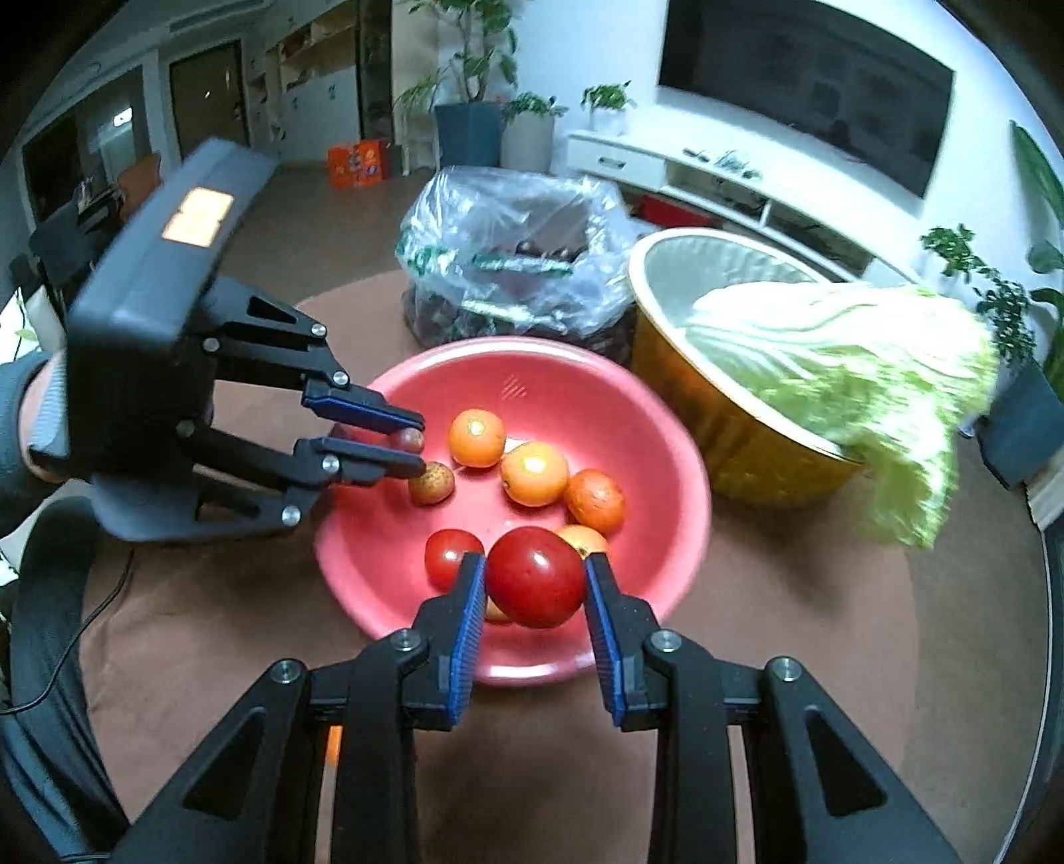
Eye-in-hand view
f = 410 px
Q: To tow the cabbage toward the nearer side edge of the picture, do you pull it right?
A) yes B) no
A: A)
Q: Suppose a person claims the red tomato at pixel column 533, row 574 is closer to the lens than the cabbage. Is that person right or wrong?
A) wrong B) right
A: B)
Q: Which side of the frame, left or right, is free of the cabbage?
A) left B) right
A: A)
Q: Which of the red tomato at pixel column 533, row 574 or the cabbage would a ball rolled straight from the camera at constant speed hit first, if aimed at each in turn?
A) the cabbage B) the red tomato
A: B)
